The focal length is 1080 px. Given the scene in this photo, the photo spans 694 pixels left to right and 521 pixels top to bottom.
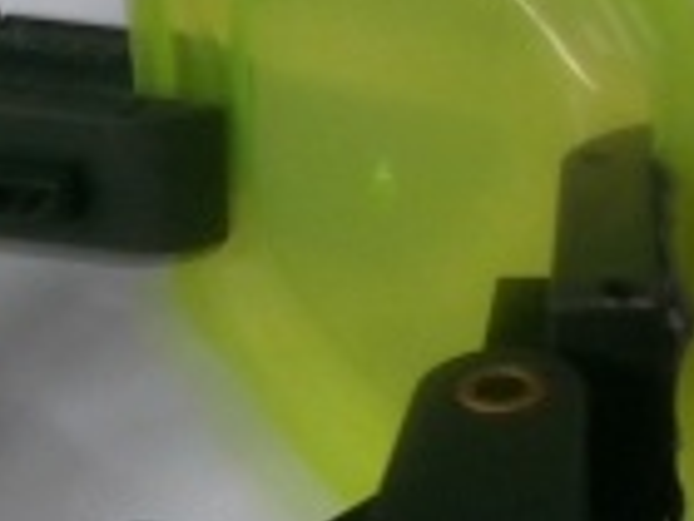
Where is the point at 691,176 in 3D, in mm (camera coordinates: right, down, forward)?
(32, -8, 98)

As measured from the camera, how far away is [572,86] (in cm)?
11.3

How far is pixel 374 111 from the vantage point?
13.6cm

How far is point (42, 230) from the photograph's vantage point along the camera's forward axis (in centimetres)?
16.1

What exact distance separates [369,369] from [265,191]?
0.029 metres

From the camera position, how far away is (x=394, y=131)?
13.4 cm

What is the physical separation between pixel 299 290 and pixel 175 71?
3.5cm

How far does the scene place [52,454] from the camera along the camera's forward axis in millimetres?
262

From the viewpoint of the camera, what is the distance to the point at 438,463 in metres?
0.067

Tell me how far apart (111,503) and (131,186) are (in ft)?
0.355

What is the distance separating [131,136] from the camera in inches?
6.01

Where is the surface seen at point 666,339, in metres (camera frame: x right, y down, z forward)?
(0.023, 0.006, 0.075)

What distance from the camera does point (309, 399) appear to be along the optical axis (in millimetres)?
158

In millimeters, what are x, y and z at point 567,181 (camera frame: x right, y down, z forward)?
(20, -7, 95)

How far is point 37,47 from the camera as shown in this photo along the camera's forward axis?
0.558 feet
